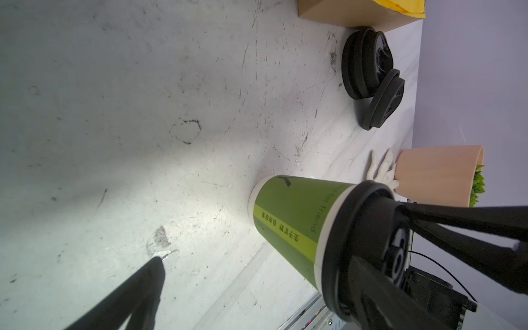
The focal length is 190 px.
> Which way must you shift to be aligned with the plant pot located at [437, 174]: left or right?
right
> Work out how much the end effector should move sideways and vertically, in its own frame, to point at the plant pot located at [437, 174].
13.6 in right, then 3.5 in down
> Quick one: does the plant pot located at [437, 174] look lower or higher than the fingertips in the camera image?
higher
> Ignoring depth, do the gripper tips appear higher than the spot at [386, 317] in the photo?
yes
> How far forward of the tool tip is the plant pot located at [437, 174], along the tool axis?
about 9.5 in
